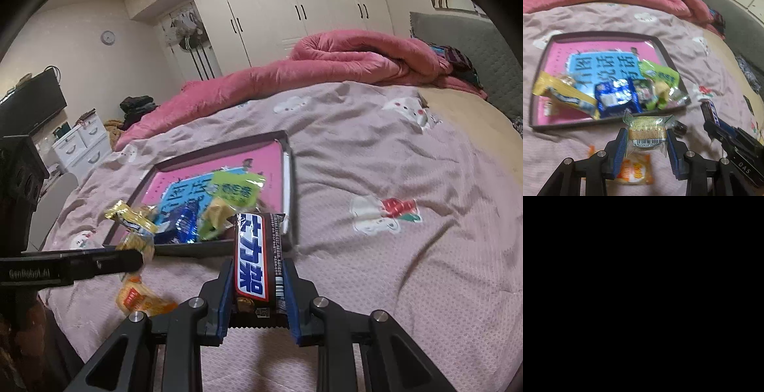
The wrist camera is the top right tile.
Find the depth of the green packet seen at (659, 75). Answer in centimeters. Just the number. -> 21
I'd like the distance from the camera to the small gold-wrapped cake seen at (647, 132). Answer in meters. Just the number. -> 0.11
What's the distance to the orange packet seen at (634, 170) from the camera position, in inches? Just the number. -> 6
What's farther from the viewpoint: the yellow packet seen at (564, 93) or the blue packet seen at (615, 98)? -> blue packet
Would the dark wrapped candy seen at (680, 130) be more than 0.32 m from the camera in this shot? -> No.
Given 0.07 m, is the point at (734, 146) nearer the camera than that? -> No.
